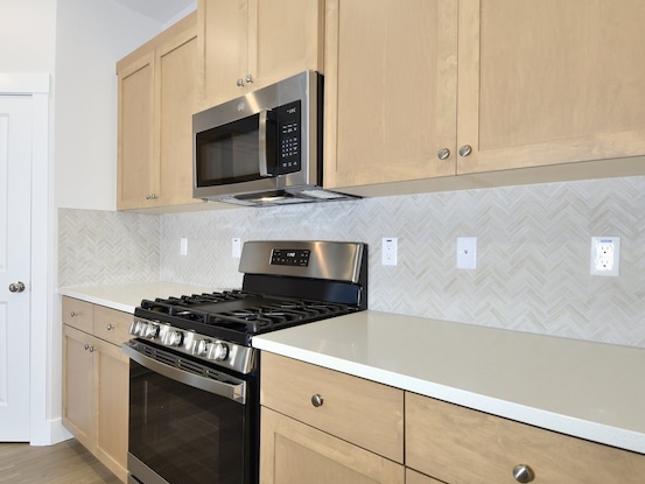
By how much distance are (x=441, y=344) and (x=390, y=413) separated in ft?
1.02

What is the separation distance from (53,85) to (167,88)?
2.57ft

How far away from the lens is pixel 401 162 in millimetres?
1264

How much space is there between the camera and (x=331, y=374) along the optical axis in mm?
1031

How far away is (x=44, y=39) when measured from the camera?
7.92ft

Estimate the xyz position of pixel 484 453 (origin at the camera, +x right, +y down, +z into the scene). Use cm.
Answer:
(30, 40, 79)

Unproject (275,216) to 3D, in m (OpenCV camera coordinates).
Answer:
(-0.24, -0.13, 2.09)

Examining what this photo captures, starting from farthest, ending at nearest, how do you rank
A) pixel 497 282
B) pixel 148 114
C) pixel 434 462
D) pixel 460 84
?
1. pixel 148 114
2. pixel 497 282
3. pixel 460 84
4. pixel 434 462

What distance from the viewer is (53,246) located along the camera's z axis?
241 centimetres

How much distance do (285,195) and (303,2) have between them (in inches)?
28.1

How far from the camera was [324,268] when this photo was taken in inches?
69.3

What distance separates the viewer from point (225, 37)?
1773 millimetres

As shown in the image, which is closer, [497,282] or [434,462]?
[434,462]

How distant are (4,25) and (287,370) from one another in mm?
2728

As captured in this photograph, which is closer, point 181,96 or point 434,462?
point 434,462

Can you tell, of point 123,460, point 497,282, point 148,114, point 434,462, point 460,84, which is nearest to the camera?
point 434,462

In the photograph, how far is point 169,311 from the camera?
1.56 m

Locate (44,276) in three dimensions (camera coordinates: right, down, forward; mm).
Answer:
(-1640, 207, 2396)

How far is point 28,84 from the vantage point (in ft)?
7.80

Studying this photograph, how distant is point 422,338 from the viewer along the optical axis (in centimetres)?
123

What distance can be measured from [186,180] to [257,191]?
0.62 metres

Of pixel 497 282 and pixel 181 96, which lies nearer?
pixel 497 282

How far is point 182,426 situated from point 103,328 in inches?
33.2
